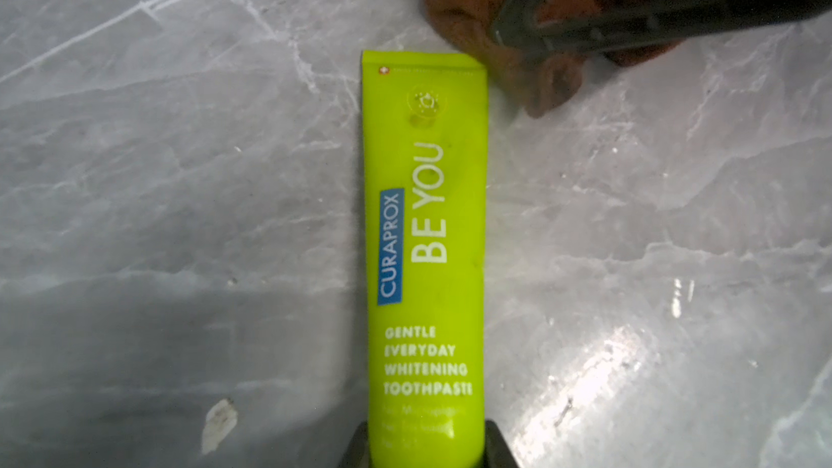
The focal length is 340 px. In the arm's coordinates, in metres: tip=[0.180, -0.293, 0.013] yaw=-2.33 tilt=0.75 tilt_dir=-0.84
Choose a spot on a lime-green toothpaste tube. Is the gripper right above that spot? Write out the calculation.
Lime-green toothpaste tube: at (426, 256)
Spot straight below the gripper: (435, 437)
Gap right in the picture ≈ -0.004 m
Gap up in the picture ≈ 0.045 m
Picture right, in the arm's axes = (cos(yaw), sin(yaw)) = (cos(-2.33), sin(-2.33)) = (-0.688, -0.725)
Picture up, in the arm's axes = (-sin(yaw), cos(yaw)) = (0.725, -0.688)
Move = gap right × picture right + gap up × picture up = -0.004 × (-0.688, -0.725) + 0.045 × (0.725, -0.688) = (0.035, -0.028) m
Target = tip + move = (0.180, -0.293) + (0.035, -0.028) = (0.215, -0.321) m
Length of the move = √(0.035² + (-0.028)²) = 0.045 m
Lined up (within 0.02 m)? 0.045 ≥ 0.02, so no
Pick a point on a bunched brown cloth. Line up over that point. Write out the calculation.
Bunched brown cloth: at (462, 3)
Spot straight below the gripper: (435, 437)
Gap right in the picture ≈ 0.008 m
Gap up in the picture ≈ 0.126 m
Picture right, in the arm's axes = (cos(yaw), sin(yaw)) = (cos(-2.33), sin(-2.33)) = (-0.688, -0.725)
Picture up, in the arm's axes = (-sin(yaw), cos(yaw)) = (0.725, -0.688)
Move = gap right × picture right + gap up × picture up = 0.008 × (-0.688, -0.725) + 0.126 × (0.725, -0.688) = (0.086, -0.092) m
Target = tip + move = (0.180, -0.293) + (0.086, -0.092) = (0.266, -0.385) m
Length of the move = √(0.086² + (-0.092)²) = 0.126 m
Already lined up (within 0.02 m)? 0.126 ≥ 0.02, so no
